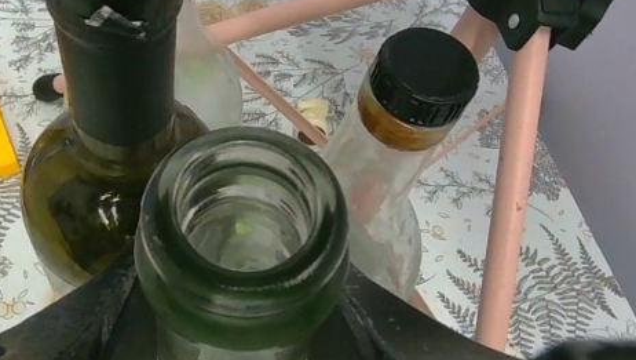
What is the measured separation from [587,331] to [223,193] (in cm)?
38.8

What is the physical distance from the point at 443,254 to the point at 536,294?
6.8 centimetres

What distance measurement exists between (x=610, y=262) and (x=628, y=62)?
150 mm

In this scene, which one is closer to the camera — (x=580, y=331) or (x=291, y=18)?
(x=291, y=18)

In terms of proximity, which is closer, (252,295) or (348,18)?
(252,295)

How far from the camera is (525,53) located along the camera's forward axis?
24.5cm

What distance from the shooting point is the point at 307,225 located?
0.351 feet

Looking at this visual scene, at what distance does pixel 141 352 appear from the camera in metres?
0.102

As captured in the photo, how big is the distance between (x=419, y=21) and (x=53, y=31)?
0.315 meters

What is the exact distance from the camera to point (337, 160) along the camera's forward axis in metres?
0.197

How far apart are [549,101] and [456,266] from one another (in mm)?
187

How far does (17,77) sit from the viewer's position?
423mm

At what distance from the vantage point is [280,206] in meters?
0.111

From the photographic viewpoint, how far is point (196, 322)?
9.8 centimetres

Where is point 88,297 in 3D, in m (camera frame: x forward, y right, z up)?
(0.095, -0.038, -0.019)

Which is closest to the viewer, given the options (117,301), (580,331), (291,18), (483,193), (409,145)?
(117,301)

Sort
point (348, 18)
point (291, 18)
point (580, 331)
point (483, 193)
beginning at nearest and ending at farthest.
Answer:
point (291, 18)
point (580, 331)
point (483, 193)
point (348, 18)

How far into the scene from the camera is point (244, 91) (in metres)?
0.462

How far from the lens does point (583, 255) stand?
0.460m

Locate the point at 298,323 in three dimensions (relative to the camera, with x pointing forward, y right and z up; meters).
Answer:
(0.101, -0.004, -0.024)

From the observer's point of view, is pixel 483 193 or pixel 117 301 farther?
pixel 483 193

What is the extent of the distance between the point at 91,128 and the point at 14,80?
0.338m

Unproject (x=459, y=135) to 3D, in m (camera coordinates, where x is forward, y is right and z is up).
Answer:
(0.488, 0.109, 0.035)
